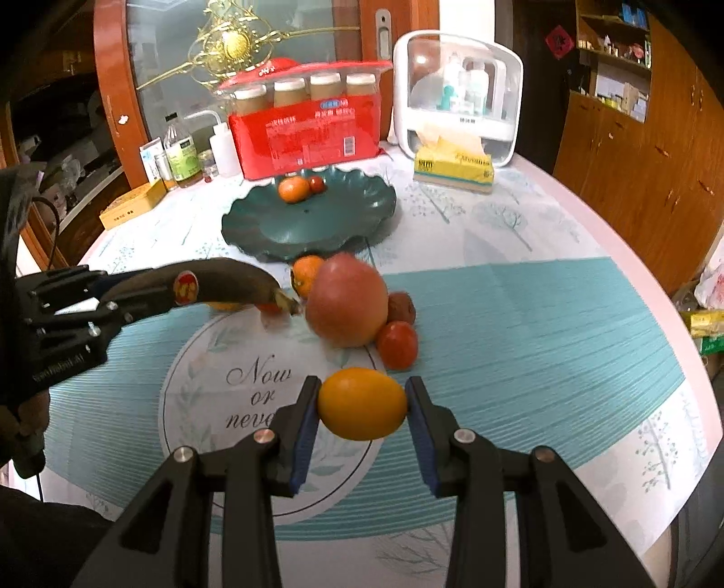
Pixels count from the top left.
Of the red tomato seen at (398, 345) and the red carton seen at (308, 136), the lower depth value goes to the red tomato.
In this photo, of the brownish fruit seen at (402, 309) and the banana seen at (213, 283), the more distant one is the brownish fruit.
Checking the tissue box seen at (455, 165) against the small yellow-orange fruit seen at (362, 404), the farther from the camera turns out to be the tissue box.
From the lens, the white case seen at (457, 91) is about 16.5 inches away.
The estimated distance from the tissue box seen at (455, 165) to the big red apple seen at (346, 299) is 13.4 inches.
In the comparison between the big red apple seen at (346, 299) and the spot at pixel (227, 198), the closer to the camera is the big red apple seen at (346, 299).
When the spot at pixel (429, 126) and the spot at pixel (148, 310) are compared by distance to the camera, the closer is the spot at pixel (148, 310).
